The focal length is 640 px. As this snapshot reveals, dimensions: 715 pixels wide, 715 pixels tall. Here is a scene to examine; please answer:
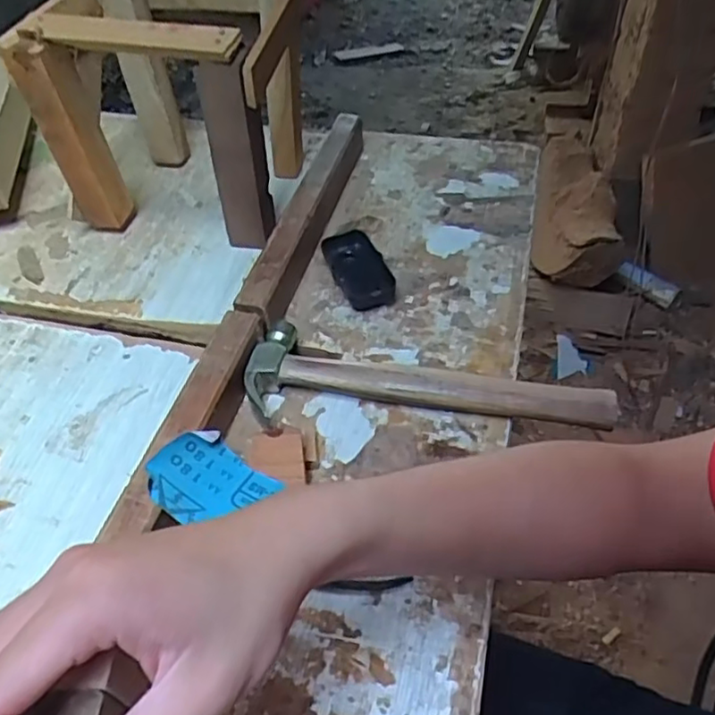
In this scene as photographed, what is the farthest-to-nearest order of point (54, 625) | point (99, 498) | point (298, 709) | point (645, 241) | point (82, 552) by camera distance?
point (645, 241) → point (99, 498) → point (298, 709) → point (82, 552) → point (54, 625)

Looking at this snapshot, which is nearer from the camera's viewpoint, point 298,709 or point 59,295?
point 298,709

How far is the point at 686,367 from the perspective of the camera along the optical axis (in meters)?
1.55

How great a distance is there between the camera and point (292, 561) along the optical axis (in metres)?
0.26

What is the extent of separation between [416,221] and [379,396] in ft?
0.97

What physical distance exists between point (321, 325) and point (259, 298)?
0.07m

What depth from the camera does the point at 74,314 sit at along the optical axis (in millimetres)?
687

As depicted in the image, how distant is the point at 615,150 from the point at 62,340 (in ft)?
5.34

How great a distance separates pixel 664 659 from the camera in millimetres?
1112

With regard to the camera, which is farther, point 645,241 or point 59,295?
point 645,241

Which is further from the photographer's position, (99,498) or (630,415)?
(630,415)

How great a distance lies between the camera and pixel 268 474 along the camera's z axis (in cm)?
47.6

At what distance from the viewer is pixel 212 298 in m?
0.69

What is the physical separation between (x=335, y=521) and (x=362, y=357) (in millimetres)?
327

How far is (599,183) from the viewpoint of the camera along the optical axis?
5.990ft

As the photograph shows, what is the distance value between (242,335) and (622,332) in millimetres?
1316

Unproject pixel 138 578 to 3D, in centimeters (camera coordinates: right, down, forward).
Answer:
(-7.7, 7.8, 22.5)

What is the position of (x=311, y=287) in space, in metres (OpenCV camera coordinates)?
(-0.049, -0.075, 0.684)

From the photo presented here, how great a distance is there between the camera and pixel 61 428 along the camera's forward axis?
567 millimetres

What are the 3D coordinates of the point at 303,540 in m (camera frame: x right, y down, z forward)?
(-0.023, 0.078, 0.271)

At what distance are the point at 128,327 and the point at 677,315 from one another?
4.787ft

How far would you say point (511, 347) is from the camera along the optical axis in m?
0.60

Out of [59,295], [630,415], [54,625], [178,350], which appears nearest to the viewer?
[54,625]
